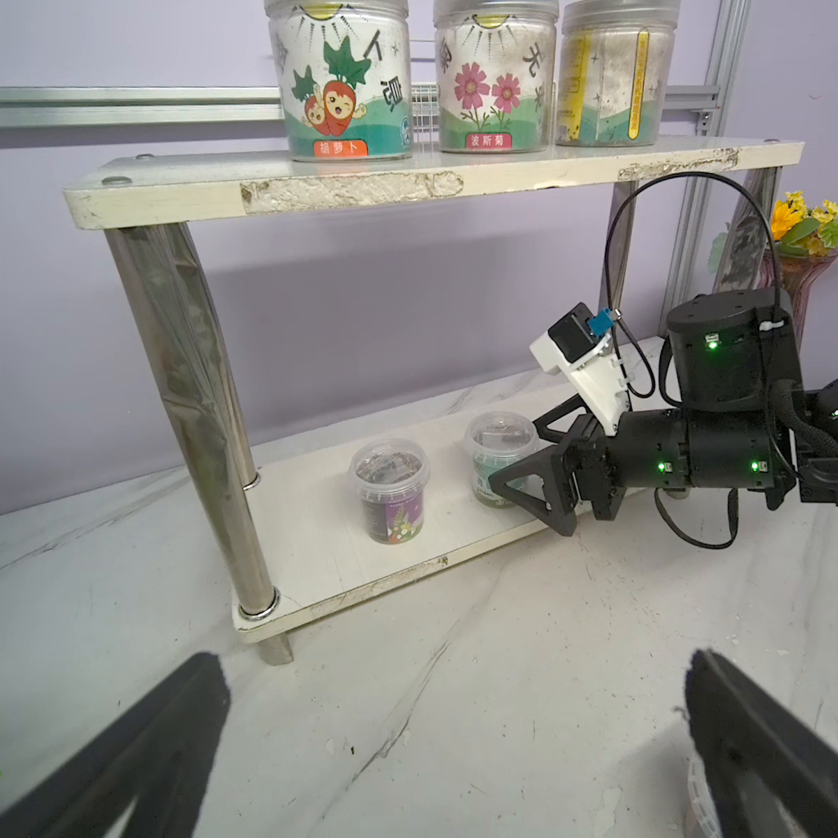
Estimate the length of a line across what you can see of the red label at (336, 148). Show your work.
Real size ≈ 3.2 cm
Edge pixels: (313, 149), (367, 148)
Size in the image = √((367 - 313)² + (149 - 148)²) = 54 px
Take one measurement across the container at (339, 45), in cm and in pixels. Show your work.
Real size ≈ 7.6 cm
Edge pixels: (278, 81), (410, 77)
Size in the image = √((410 - 278)² + (81 - 77)²) = 132 px
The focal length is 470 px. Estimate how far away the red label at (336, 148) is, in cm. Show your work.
Depth = focal length × real size / size in the image = 470 × 3.2 / 54 = 27.9 cm
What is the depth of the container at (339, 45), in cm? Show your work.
Depth = focal length × real size / size in the image = 470 × 7.6 / 132 = 27.1 cm
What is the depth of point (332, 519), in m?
0.44
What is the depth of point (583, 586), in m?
0.46
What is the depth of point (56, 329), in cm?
53.5
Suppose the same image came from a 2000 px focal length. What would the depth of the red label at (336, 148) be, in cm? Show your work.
Depth = focal length × real size / size in the image = 2000 × 3.2 / 54 = 118.5 cm
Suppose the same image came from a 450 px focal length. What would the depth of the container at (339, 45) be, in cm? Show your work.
Depth = focal length × real size / size in the image = 450 × 7.6 / 132 = 25.9 cm
